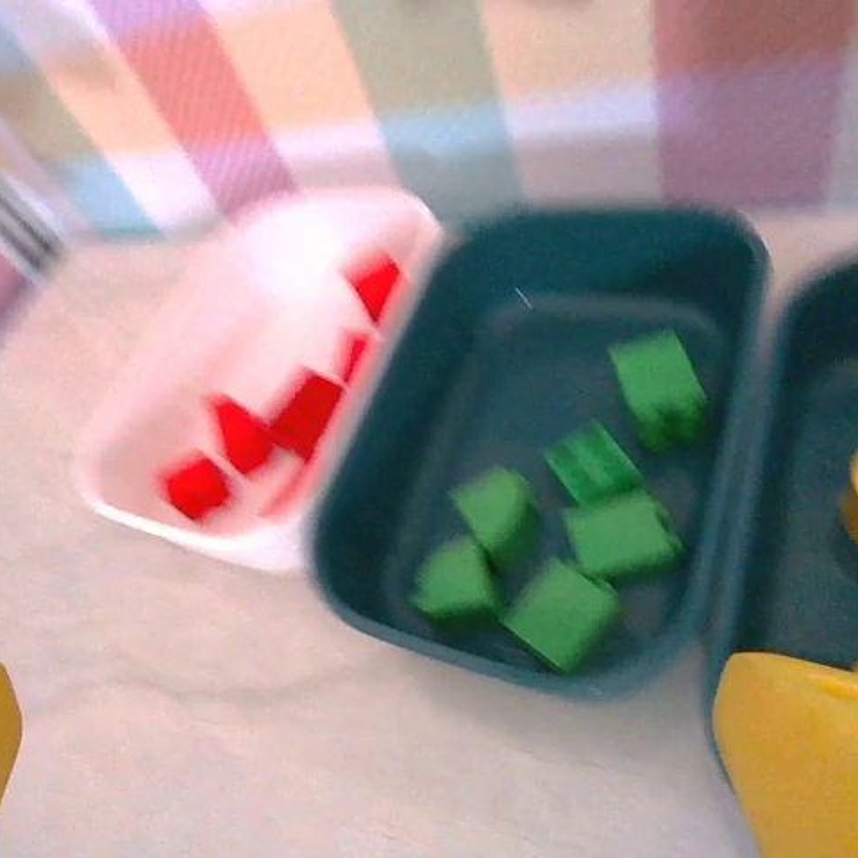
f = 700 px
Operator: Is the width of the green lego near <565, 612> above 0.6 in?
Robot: Yep.
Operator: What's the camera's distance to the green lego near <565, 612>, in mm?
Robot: 300 mm.
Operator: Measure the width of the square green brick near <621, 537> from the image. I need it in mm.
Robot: 42 mm
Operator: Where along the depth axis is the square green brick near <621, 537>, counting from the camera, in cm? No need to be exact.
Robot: Maybe 31 cm.
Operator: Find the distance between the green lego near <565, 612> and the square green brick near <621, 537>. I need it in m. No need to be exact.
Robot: Approximately 0.04 m.
